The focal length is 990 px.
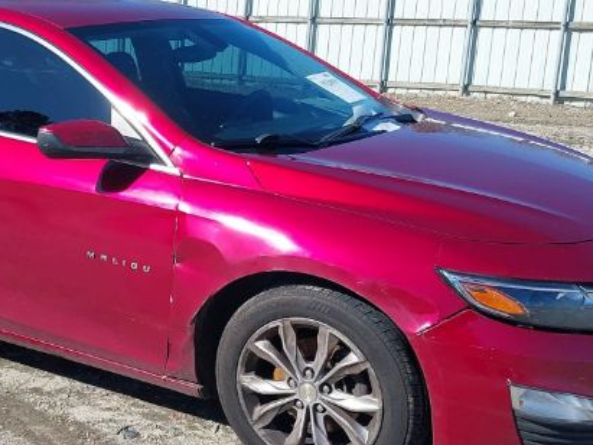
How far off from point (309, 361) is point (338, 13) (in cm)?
1640

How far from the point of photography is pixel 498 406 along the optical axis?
321 cm

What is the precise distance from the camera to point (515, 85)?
705 inches

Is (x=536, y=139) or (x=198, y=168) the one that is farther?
(x=536, y=139)

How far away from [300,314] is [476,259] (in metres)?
0.61

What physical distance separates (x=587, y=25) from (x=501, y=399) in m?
14.9

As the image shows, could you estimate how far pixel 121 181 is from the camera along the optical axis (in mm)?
3690

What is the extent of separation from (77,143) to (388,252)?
3.94ft

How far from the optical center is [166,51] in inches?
165

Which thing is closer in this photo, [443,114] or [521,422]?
[521,422]

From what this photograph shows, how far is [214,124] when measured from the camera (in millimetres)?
3848

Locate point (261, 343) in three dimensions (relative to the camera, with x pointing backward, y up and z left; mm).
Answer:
(-3506, -425, 123)

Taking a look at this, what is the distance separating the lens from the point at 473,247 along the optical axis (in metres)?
3.24

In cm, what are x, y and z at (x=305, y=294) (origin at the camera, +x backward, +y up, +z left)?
(-340, -24, -3)

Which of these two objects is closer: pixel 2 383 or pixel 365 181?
pixel 365 181

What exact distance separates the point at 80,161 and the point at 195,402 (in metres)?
1.22

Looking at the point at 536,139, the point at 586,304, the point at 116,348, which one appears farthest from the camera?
the point at 536,139

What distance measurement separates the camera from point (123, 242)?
3.68 metres

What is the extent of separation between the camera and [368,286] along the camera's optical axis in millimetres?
3275

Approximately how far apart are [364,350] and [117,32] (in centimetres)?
177

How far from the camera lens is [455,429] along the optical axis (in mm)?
3275

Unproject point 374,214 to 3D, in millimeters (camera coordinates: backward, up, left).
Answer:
(-3350, 25, -254)

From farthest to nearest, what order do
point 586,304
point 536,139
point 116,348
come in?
point 536,139
point 116,348
point 586,304
